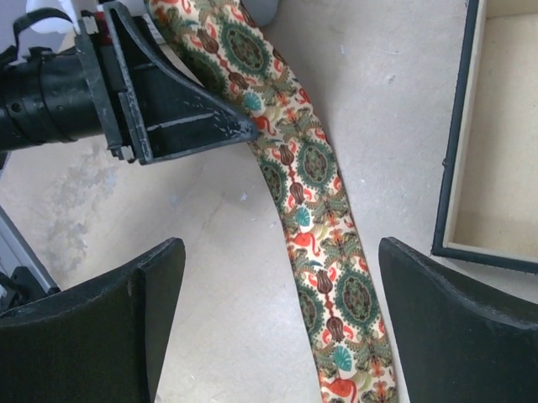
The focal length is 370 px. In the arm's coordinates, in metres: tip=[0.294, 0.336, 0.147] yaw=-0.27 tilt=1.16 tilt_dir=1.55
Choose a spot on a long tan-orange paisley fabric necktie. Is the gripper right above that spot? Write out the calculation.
Long tan-orange paisley fabric necktie: pixel (214, 38)
Going straight down, the gripper lands at: (374, 261)
Error right in the picture ≈ -0.077 m
Error up in the picture ≈ 0.149 m
Picture right, in the arm's axes = (cos(yaw), sin(yaw)) = (cos(-0.27), sin(-0.27)) = (0.964, -0.267)
Picture up, in the arm's axes = (-sin(yaw), cos(yaw)) = (0.267, 0.964)
Move = error right * picture right + error up * picture up = -0.077 * (0.964, -0.267) + 0.149 * (0.267, 0.964) = (-0.034, 0.164) m
Target = tip + move = (0.294, 0.336) + (-0.034, 0.164) = (0.260, 0.500) m
Length of the move = sqrt((-0.034)^2 + 0.164^2) = 0.167 m
Lined up (within 0.02 m)? 0.167 >= 0.02, so no
